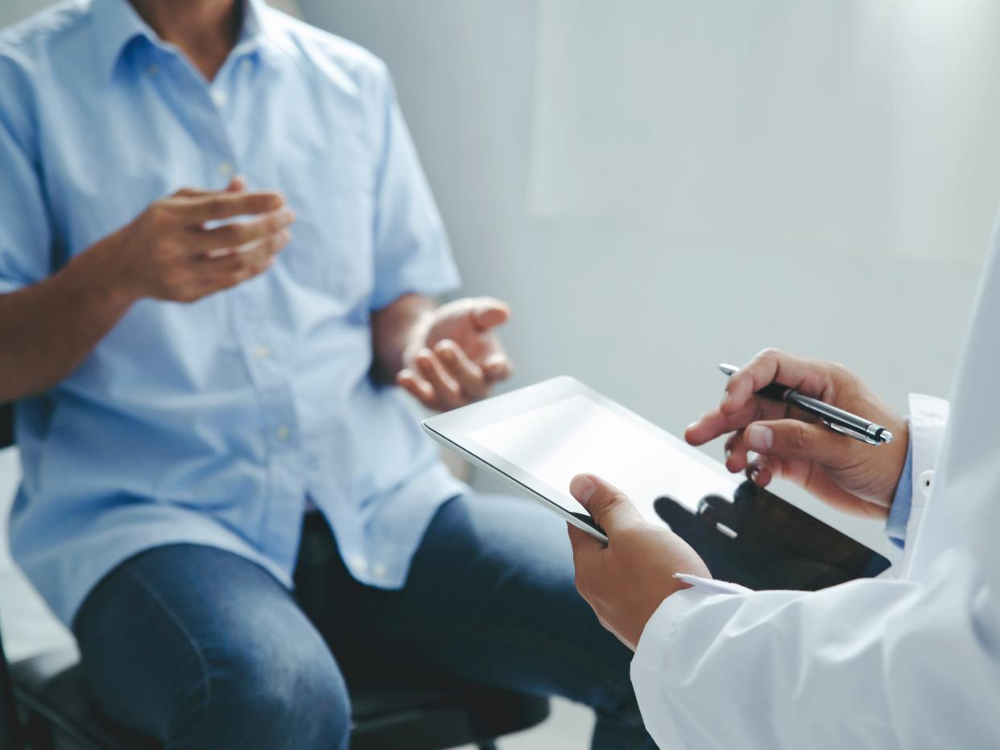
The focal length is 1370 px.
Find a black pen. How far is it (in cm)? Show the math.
Pixel: (823, 412)
Endpoints: (719, 366), (891, 440)
Span in pixels = sqrt((891 - 719)^2 + (440 - 366)^2) = 187 px
Real span ≈ 12.5 cm
Depth = focal length * real span / span in pixels = 1370 * 12.5 / 187 = 91.6 cm
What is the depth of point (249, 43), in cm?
123.0
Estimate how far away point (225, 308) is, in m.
1.177
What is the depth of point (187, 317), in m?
1.160
